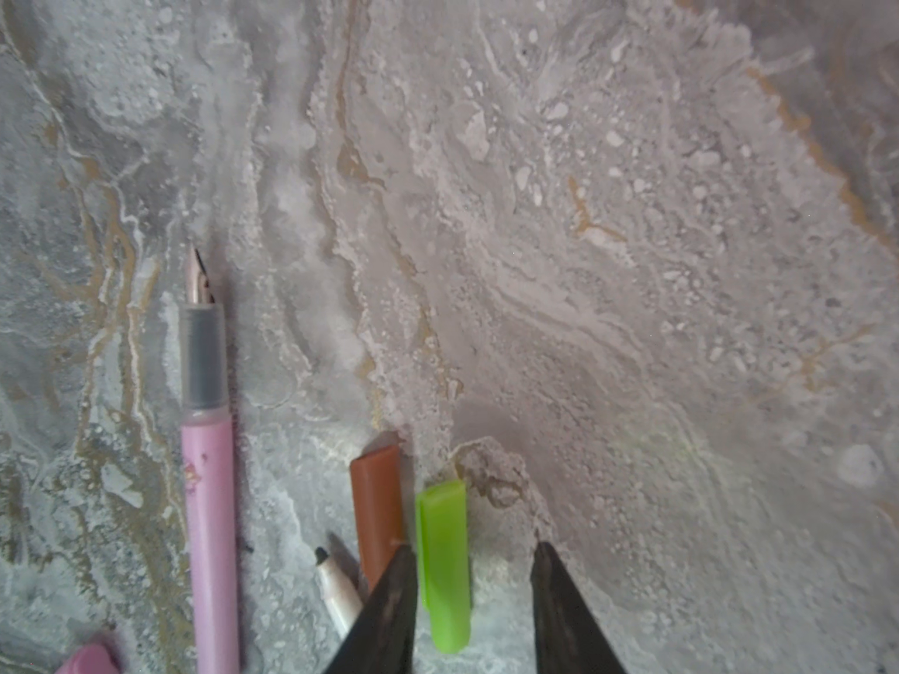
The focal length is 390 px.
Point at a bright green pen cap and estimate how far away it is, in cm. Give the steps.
Location: (439, 504)
Opposite edges: (439, 485), (446, 653)
Size in pixels = √((446 - 439)² + (653 - 485)²) = 168 px
Real size ≈ 4.4 cm
Distance from the camera = focal length · real size / size in pixels = 390 · 4.4 / 168 = 10.2 cm
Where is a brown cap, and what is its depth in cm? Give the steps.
Location: (377, 497)
Opposite edges: (355, 519), (403, 515)
Size in pixels = √((403 - 355)² + (519 - 515)²) = 48 px
Real size ≈ 1.3 cm
Distance from the camera = focal length · real size / size in pixels = 390 · 1.3 / 48 = 10.6 cm
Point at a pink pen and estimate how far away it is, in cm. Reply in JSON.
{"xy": [206, 429], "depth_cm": 10.6}
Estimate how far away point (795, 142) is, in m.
0.095
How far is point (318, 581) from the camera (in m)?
0.118
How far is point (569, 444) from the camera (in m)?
0.107
